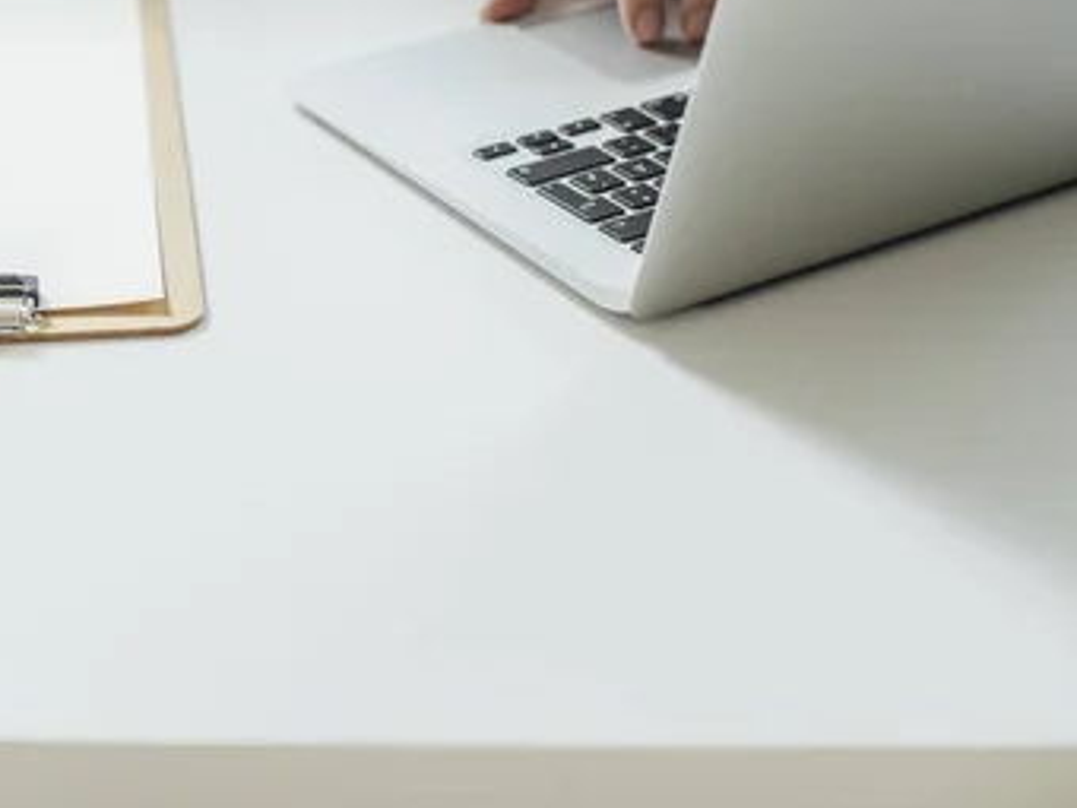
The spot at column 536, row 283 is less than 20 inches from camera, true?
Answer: no
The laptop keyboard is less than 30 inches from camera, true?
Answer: no
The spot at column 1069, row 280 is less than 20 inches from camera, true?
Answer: no
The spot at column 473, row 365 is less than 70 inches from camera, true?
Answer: yes
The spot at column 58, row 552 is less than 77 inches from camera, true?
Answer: yes
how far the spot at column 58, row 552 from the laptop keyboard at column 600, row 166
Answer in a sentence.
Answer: The distance from the spot at column 58, row 552 to the laptop keyboard at column 600, row 166 is 11.8 inches.
